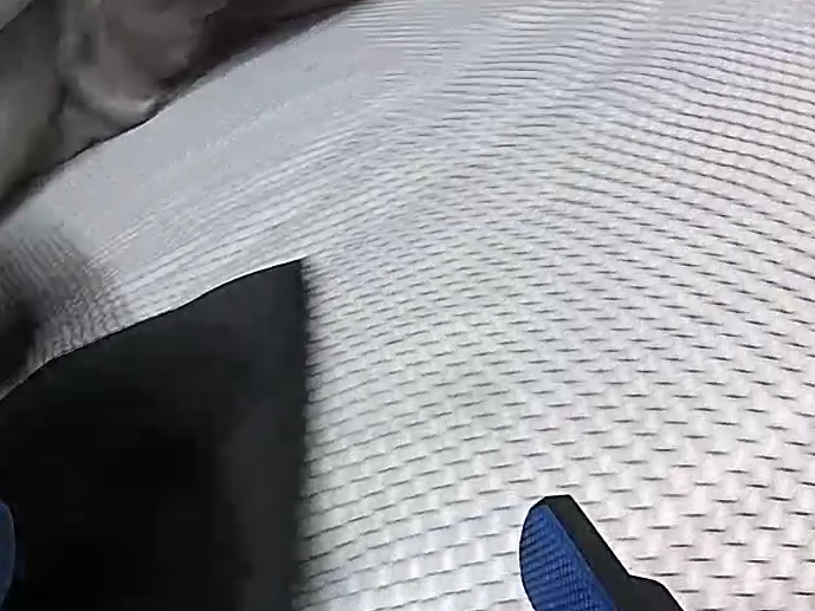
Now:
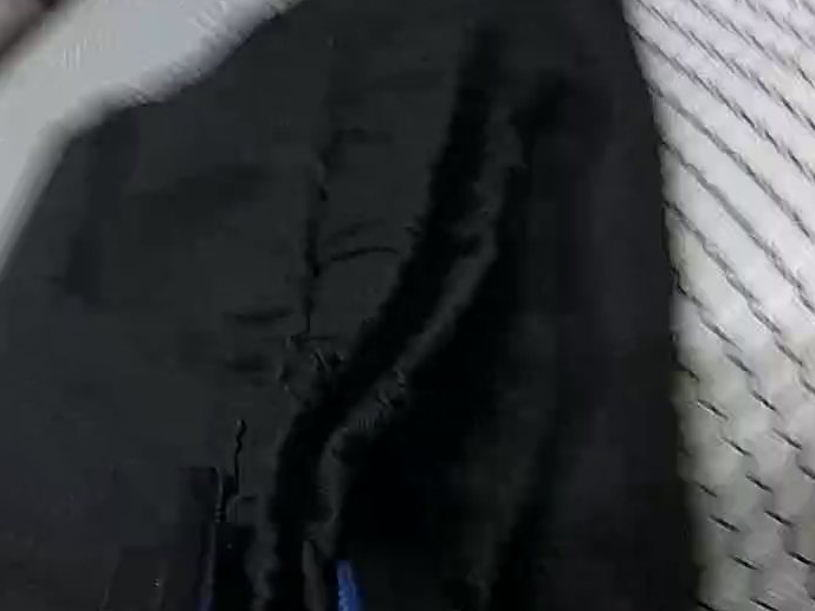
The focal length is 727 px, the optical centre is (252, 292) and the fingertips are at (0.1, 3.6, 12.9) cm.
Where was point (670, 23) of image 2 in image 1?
[335, 387]
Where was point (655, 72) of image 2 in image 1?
[320, 423]
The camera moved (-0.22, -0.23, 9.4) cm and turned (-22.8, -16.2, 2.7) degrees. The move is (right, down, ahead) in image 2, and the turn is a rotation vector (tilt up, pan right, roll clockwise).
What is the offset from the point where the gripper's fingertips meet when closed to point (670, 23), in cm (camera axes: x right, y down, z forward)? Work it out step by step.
Match in image 1: (335, 387)
Lens distortion: too large to triangulate
Depth by eye ≈ 16.3 cm
Right of the camera ≈ 11.3 cm
Down from the camera ≈ -7.3 cm
Offset = (right, down, depth) − fingertips = (11.3, -7.3, 16.3) − (0.1, 3.6, 12.9) = (11.2, -10.9, 3.4) cm
Between the fingers? no
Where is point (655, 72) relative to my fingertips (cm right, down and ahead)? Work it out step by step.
Match in image 1: (320, 423)
Lens distortion: too large to triangulate
Depth by eye ≈ 15.9 cm
Right of the camera ≈ 10.3 cm
Down from the camera ≈ -5.6 cm
Offset = (right, down, depth) − fingertips = (10.3, -5.6, 15.9) − (0.1, 3.6, 12.9) = (10.2, -9.2, 3.0) cm
Between the fingers? no
